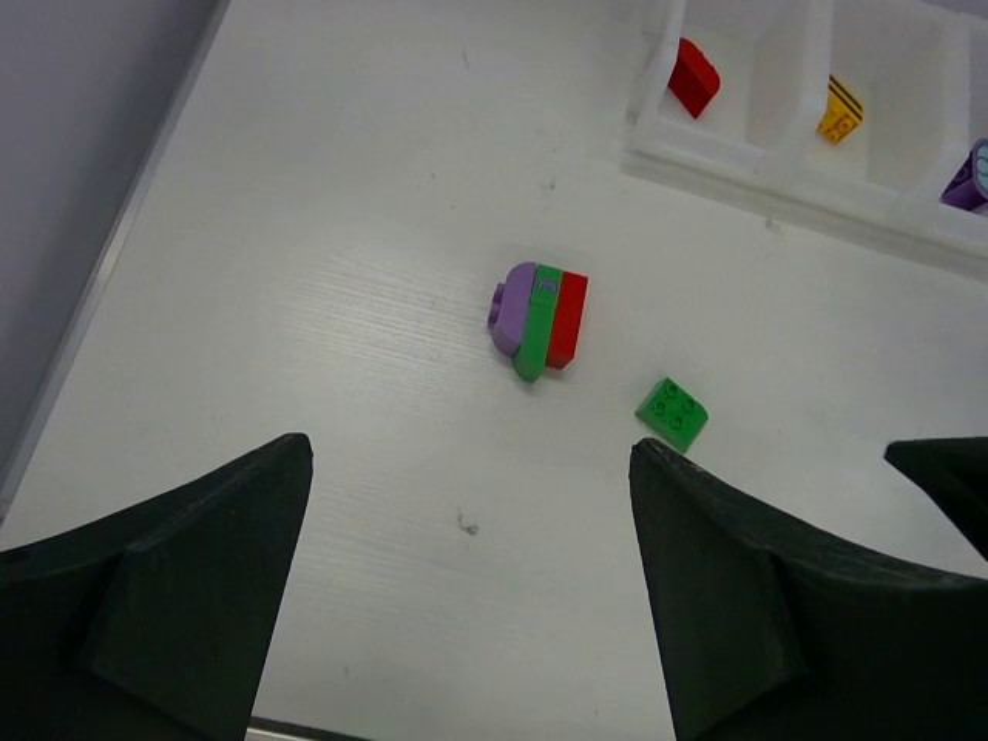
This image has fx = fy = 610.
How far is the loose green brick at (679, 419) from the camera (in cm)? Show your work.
Physical size ≈ 4.6 cm
Edge pixels: (648, 395), (698, 434)
Apparent size = sqrt((698 - 648)^2 + (434 - 395)^2) = 63 px
Distance from the camera = focal length * physical size / apparent size = 610 * 4.6 / 63 = 44.5 cm
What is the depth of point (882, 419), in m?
0.477
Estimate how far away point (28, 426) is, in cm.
39.8
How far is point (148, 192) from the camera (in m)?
0.433
